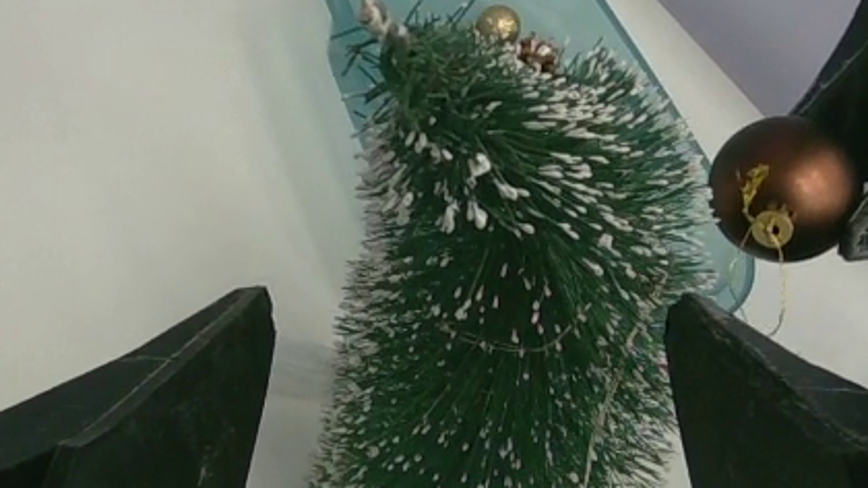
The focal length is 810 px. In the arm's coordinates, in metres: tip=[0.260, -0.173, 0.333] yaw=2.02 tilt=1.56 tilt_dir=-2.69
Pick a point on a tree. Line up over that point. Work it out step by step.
Tree: at (497, 441)
Where the gripper would land: (464, 314)
Error right in the image ≈ 0.023 m
Error up in the image ≈ -0.005 m
Image right, in the arm's axes = (cos(yaw), sin(yaw)) = (cos(2.02), sin(2.02)) = (-0.434, 0.901)
Image up, in the arm's axes = (-sin(yaw), cos(yaw)) = (-0.901, -0.434)
Move = error right × image right + error up × image up = 0.023 × (-0.434, 0.901) + (-0.005) × (-0.901, -0.434) = (-0.005, 0.023) m
Target = tip + move = (0.260, -0.173) + (-0.005, 0.023) = (0.255, -0.150) m
Distance to move = √((-0.005)² + 0.023²) = 0.024 m
Lined up before moving (within 0.02 m)? 0.024 ≥ 0.02, so no
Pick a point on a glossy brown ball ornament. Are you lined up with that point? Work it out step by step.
Glossy brown ball ornament: at (786, 189)
Where the gripper would land: (464, 314)
Error right in the image ≈ 0.108 m
Error up in the image ≈ 0.079 m
Image right, in the arm's axes = (cos(yaw), sin(yaw)) = (cos(2.02), sin(2.02)) = (-0.434, 0.901)
Image up, in the arm's axes = (-sin(yaw), cos(yaw)) = (-0.901, -0.434)
Move = error right × image right + error up × image up = 0.108 × (-0.434, 0.901) + 0.079 × (-0.901, -0.434) = (-0.118, 0.063) m
Target = tip + move = (0.260, -0.173) + (-0.118, 0.063) = (0.142, -0.110) m
Distance to move = √((-0.118)² + 0.063²) = 0.134 m
Lined up (within 0.02 m)? 0.134 ≥ 0.02, so no
